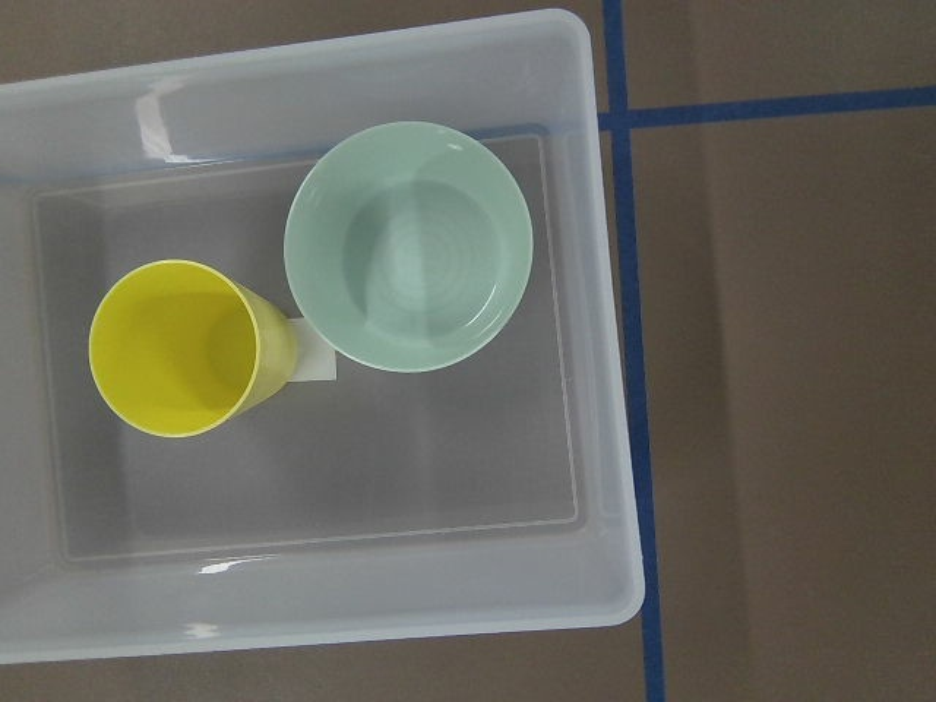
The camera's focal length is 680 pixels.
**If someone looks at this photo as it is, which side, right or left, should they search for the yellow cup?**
left

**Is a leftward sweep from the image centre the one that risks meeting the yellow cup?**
yes

